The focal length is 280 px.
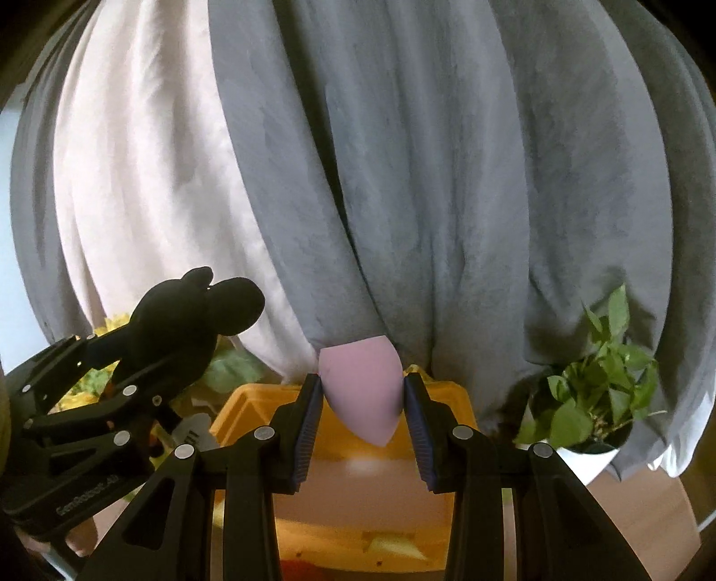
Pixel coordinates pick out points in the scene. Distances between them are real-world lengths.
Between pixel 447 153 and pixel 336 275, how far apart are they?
184 millimetres

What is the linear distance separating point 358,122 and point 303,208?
3.98 inches

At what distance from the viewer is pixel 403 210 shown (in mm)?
269

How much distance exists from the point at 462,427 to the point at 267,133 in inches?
11.47

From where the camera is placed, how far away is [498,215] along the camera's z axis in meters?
0.209

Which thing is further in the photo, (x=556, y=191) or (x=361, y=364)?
(x=556, y=191)

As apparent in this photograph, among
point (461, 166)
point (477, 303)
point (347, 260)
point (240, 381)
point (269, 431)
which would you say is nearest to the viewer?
point (269, 431)

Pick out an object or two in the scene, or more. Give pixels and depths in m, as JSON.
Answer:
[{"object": "bin", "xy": [251, 407], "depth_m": 0.328}, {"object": "sponge", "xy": [360, 396], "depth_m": 0.104}]

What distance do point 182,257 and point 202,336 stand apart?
24.3cm

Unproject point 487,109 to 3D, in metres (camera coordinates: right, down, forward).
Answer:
(0.103, -0.164, 0.167)

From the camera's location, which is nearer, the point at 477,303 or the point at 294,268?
the point at 477,303

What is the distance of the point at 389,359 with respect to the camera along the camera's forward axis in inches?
4.54

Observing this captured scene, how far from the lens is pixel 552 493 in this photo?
0.149 ft

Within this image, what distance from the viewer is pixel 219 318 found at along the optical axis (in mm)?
130

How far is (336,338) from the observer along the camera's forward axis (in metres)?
0.345

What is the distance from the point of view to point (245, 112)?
0.235m

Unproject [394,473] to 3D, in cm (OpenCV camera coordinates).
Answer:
(4.5, 22.8, 32.8)

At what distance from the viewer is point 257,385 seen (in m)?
0.337
